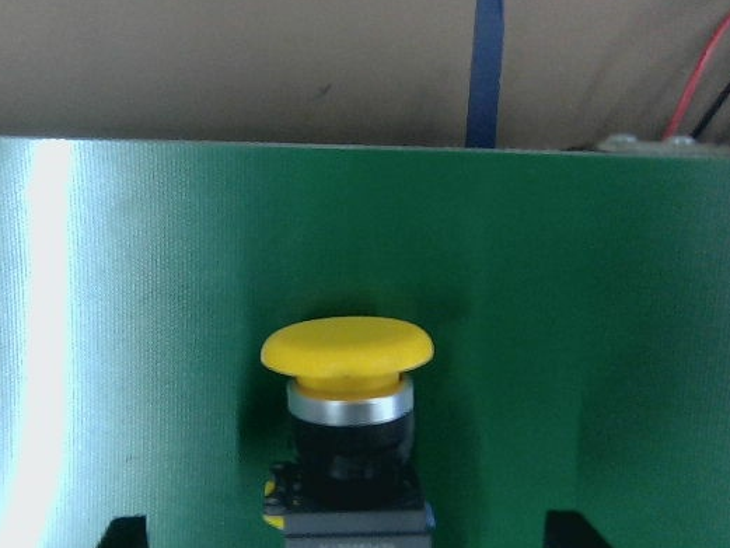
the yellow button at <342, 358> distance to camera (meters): 0.148
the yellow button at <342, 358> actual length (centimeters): 4.0
